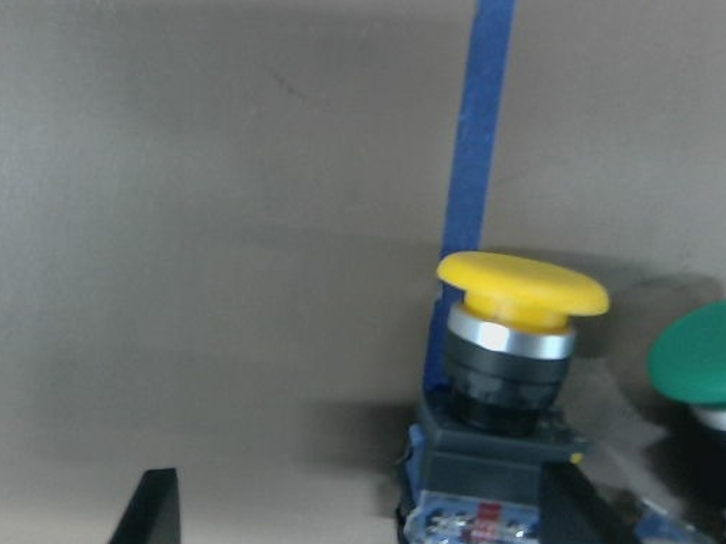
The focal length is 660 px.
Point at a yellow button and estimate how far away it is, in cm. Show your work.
Location: (523, 294)
Endpoints: (438, 275), (604, 311)
Size in pixels = √((604 - 438)² + (311 - 275)²) = 170 px
True size ≈ 3.8 cm
Distance from the camera = focal length · true size / size in pixels = 660 · 3.8 / 170 = 14.8 cm
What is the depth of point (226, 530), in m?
0.190
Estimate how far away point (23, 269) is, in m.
0.185
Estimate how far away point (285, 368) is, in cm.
18.5
